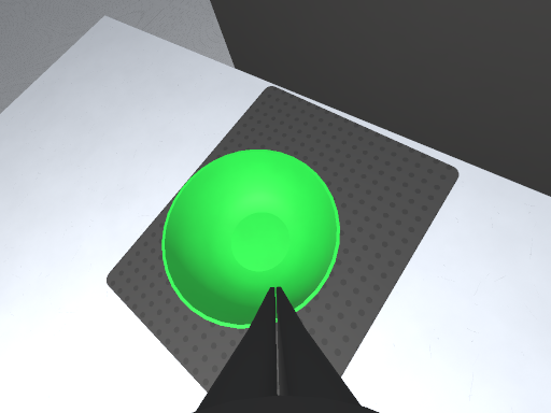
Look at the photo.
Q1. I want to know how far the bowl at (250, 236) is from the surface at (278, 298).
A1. 16.9 cm.

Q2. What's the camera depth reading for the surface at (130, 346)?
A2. 29.2 cm.

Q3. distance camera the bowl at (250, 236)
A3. 30.8 cm.

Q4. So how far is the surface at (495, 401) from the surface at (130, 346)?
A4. 37.6 cm.

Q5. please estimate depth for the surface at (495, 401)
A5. 22.3 cm.

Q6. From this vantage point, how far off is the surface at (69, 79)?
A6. 48.4 cm.

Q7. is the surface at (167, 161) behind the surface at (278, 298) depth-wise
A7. Yes.

